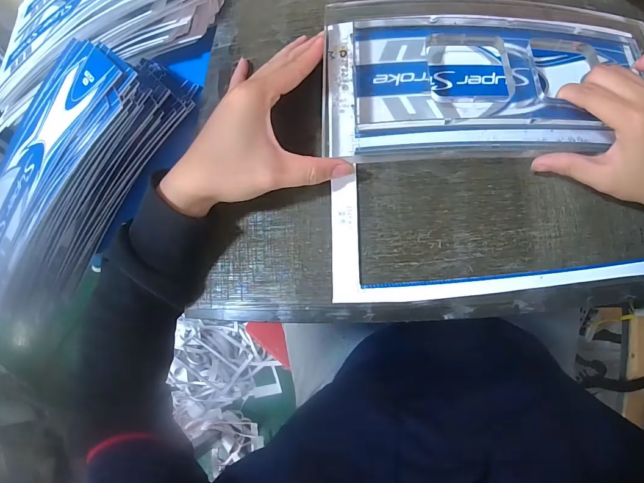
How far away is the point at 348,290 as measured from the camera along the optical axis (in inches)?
10.64

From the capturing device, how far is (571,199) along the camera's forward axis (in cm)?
24.6

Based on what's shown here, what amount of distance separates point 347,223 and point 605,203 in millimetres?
213

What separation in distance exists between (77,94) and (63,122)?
0.028 meters

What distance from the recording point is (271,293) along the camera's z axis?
28.0cm

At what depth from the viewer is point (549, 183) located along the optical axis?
0.253 meters

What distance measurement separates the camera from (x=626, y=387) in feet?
1.597

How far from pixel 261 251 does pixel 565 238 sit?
236 millimetres

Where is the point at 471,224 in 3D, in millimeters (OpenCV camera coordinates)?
(110, -13, 261)

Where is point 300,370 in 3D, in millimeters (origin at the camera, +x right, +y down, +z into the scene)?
(-36, 198, 555)

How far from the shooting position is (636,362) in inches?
18.71

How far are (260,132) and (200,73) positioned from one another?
16.7 centimetres

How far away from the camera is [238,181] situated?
25.0 cm

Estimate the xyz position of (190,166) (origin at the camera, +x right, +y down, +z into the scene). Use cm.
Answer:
(-9.6, -5.3, 25.6)

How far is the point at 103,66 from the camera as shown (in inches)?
10.58

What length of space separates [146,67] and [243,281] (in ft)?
0.871

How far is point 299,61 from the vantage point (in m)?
0.269

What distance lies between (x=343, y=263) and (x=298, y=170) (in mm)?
74
